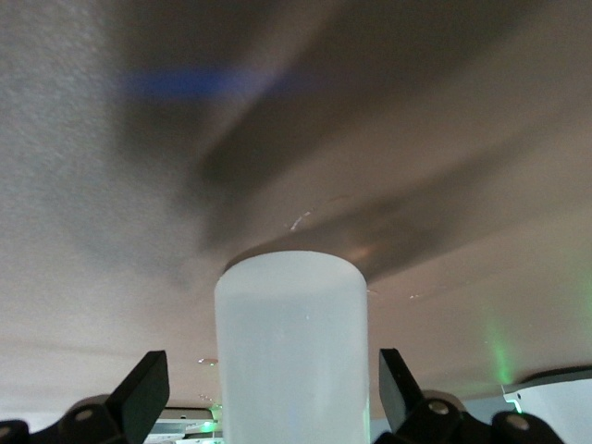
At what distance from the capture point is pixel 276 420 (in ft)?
0.413

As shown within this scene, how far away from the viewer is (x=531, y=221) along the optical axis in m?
0.138

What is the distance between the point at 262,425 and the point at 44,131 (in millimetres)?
114

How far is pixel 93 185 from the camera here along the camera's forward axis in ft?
0.352

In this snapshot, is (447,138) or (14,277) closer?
(447,138)

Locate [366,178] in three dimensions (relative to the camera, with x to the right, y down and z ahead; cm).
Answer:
(2.1, -1.4, 11.2)

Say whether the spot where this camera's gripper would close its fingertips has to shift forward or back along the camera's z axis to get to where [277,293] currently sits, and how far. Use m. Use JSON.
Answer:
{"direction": "back", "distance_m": 0.020}

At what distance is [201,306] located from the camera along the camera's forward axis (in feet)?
0.647

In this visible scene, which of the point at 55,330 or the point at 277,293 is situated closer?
the point at 277,293

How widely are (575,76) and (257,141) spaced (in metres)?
0.078

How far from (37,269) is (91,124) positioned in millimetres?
98

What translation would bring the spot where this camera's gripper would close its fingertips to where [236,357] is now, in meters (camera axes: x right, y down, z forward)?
(-0.014, -0.006, -0.021)

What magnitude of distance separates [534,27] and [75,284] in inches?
7.55

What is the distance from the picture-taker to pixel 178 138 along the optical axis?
0.094m

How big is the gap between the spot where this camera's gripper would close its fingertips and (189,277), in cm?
5.3

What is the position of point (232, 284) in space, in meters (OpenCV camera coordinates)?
(-0.028, 0.026, 0.154)

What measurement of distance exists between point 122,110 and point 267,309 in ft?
0.294

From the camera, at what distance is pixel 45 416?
55.8 centimetres

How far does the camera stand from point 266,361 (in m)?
0.137

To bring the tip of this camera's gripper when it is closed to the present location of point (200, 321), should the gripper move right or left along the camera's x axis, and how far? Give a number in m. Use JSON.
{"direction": "left", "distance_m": 0.049}

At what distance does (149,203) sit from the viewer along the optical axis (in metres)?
0.116

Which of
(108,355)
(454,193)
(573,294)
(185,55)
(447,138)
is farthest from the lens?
(108,355)

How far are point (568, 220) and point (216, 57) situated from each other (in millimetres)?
143

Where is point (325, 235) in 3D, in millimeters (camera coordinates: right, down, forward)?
(11, 5, 141)

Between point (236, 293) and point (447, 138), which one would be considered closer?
point (447, 138)

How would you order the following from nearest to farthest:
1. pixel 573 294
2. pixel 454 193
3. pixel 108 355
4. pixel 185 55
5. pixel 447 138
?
pixel 185 55 → pixel 447 138 → pixel 454 193 → pixel 573 294 → pixel 108 355

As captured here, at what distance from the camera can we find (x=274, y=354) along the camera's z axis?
0.448ft
